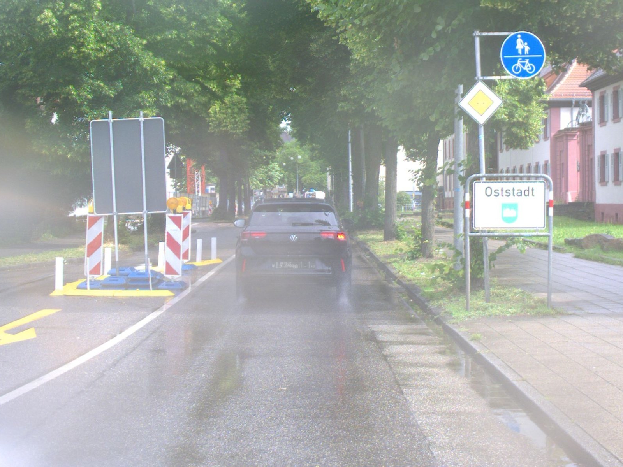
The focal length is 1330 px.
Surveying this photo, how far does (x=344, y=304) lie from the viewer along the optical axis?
19.3 m

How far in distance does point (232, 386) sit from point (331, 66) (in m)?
35.8

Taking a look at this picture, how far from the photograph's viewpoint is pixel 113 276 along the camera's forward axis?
81.0 ft

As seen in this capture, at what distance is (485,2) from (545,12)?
2.33m

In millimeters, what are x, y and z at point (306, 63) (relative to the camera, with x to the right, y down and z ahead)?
(-238, -7399, 58419)

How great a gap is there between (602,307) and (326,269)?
4368 mm

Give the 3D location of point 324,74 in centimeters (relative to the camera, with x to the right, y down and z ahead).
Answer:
(55, -691, 5853)

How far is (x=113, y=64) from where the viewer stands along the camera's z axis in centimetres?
3951

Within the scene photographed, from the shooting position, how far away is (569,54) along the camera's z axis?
761 inches

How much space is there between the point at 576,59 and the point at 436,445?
11845 mm

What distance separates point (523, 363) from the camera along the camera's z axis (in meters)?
12.2

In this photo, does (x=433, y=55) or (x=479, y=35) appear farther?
(x=433, y=55)

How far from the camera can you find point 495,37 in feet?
60.9

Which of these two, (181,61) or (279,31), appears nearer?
(181,61)

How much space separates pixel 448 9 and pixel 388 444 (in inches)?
418

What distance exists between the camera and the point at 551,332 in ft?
47.7

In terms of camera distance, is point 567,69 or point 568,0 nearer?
point 568,0

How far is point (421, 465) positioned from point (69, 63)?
107 feet

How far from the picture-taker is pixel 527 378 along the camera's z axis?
11.1 m

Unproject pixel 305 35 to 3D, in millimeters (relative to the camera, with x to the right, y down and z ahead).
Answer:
(-244, -7412, 50348)

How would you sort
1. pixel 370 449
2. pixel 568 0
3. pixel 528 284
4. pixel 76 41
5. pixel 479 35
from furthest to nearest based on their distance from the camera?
pixel 76 41 > pixel 528 284 > pixel 479 35 > pixel 568 0 > pixel 370 449

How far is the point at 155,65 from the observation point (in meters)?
39.0

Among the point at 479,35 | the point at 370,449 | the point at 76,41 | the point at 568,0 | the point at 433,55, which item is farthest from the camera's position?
the point at 76,41
